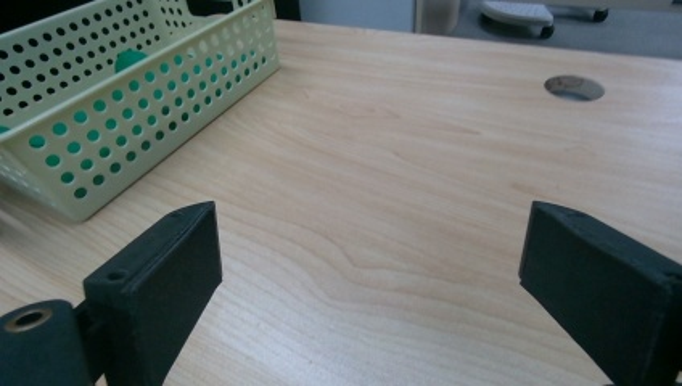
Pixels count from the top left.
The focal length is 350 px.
From the camera's viewpoint, the farther of pixel 525,142 and pixel 451,369 is pixel 525,142.
Out of pixel 531,37 and pixel 69,216, closest to the camera is pixel 69,216.
Taking depth into account, pixel 460,261 and pixel 525,142 are 13.5 centimeters apart.
The straight-line distance between pixel 69,216 and pixel 410,272 is 25.0 centimeters.
Measured from the camera, pixel 410,272 is 21.0 centimeters away.
